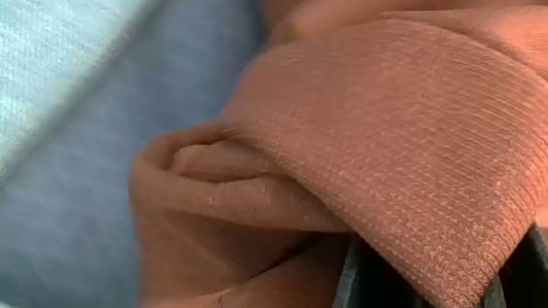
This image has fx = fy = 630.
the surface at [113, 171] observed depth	191 millimeters
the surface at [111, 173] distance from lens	190 millimeters
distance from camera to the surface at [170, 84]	193 millimeters
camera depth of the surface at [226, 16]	199 millimeters
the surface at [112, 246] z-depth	192 millimeters
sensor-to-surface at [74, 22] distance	176 millimeters
